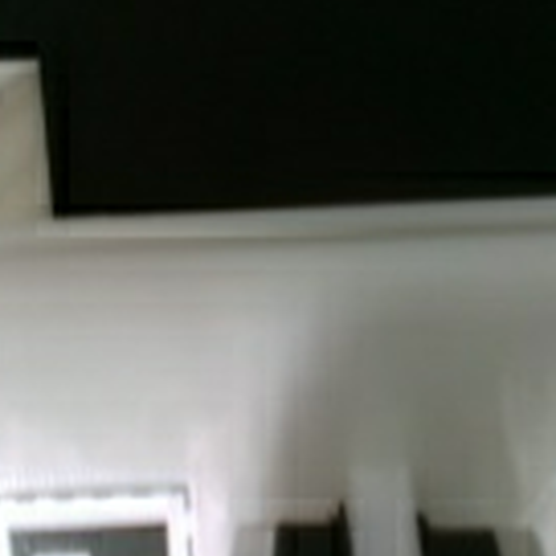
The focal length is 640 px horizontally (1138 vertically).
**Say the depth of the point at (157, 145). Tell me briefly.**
I'd estimate 134mm.

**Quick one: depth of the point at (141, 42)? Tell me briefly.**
Somewhere near 130mm.

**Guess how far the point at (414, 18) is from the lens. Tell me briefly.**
About 125mm from the camera.

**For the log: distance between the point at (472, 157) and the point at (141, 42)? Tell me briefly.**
About 68mm apart.

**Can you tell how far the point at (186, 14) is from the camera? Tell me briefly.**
128mm from the camera.

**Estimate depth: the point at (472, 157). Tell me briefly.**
129mm.

